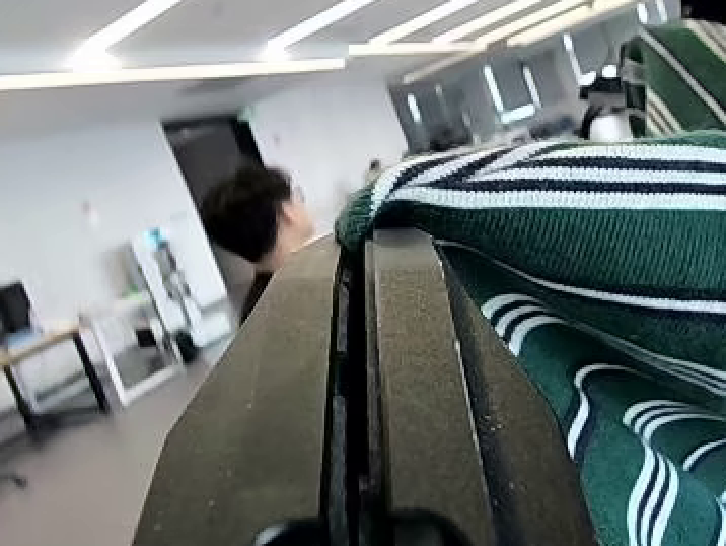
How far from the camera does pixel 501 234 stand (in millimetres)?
104

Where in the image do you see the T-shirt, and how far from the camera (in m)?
(625,246), 0.106 m

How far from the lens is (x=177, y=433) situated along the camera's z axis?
0.063 metres

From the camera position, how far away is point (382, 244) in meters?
0.084

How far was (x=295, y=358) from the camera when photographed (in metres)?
0.069

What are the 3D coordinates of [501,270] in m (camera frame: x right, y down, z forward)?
(0.024, -0.001, 0.111)

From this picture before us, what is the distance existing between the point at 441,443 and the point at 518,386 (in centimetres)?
1.1

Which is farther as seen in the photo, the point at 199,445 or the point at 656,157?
the point at 656,157

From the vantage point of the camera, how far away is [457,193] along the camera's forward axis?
102 millimetres

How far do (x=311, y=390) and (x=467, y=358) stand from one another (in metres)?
0.017

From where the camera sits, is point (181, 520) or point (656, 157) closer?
point (181, 520)

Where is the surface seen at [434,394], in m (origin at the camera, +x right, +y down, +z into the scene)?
(0.007, 0.012, 0.063)

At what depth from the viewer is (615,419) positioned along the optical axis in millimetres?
125

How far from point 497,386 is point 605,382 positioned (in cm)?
6.4

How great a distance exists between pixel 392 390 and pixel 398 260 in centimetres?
2.2

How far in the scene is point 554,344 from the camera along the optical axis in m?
0.117

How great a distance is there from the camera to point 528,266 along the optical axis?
0.351 ft
